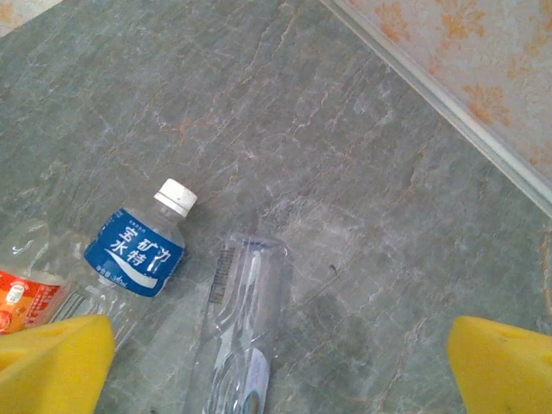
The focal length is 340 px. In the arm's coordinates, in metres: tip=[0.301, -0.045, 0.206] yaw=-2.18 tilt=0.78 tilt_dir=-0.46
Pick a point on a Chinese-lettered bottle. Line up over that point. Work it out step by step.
Chinese-lettered bottle: at (133, 256)
Where the gripper would land: (316, 320)
Gap right in the picture ≈ -0.130 m
Gap up in the picture ≈ 0.045 m
Picture right, in the arm's axes = (cos(yaw), sin(yaw)) = (cos(-2.18), sin(-2.18)) = (-0.572, -0.820)
Picture up, in the arm's axes = (-sin(yaw), cos(yaw)) = (0.820, -0.572)
Move = gap right * picture right + gap up * picture up = -0.130 * (-0.572, -0.820) + 0.045 * (0.820, -0.572) = (0.111, 0.081) m
Target = tip + move = (0.301, -0.045) + (0.111, 0.081) = (0.412, 0.036) m
Length of the move = sqrt(0.111^2 + 0.081^2) = 0.137 m
Lined up before moving (within 0.02 m)? 0.137 >= 0.02, so no
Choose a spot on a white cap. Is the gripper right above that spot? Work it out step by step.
White cap: at (173, 194)
Where the gripper would land: (316, 320)
Gap right in the picture ≈ -0.109 m
Gap up in the picture ≈ 0.097 m
Picture right, in the arm's axes = (cos(yaw), sin(yaw)) = (cos(-2.18), sin(-2.18)) = (-0.572, -0.820)
Picture up, in the arm's axes = (-sin(yaw), cos(yaw)) = (0.820, -0.572)
Move = gap right * picture right + gap up * picture up = -0.109 * (-0.572, -0.820) + 0.097 * (0.820, -0.572) = (0.142, 0.034) m
Target = tip + move = (0.301, -0.045) + (0.142, 0.034) = (0.443, -0.011) m
Length of the move = sqrt(0.142^2 + 0.034^2) = 0.146 m
Lined up (within 0.02 m)? 0.146 >= 0.02, so no
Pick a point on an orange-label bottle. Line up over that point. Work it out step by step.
Orange-label bottle: at (26, 297)
Where the gripper would land: (316, 320)
Gap right in the picture ≈ -0.218 m
Gap up in the picture ≈ 0.016 m
Picture right, in the arm's axes = (cos(yaw), sin(yaw)) = (cos(-2.18), sin(-2.18)) = (-0.572, -0.820)
Picture up, in the arm's axes = (-sin(yaw), cos(yaw)) = (0.820, -0.572)
Move = gap right * picture right + gap up * picture up = -0.218 * (-0.572, -0.820) + 0.016 * (0.820, -0.572) = (0.138, 0.170) m
Target = tip + move = (0.301, -0.045) + (0.138, 0.170) = (0.439, 0.125) m
Length of the move = sqrt(0.138^2 + 0.170^2) = 0.219 m
Lined up before moving (within 0.02 m)? 0.219 >= 0.02, so no
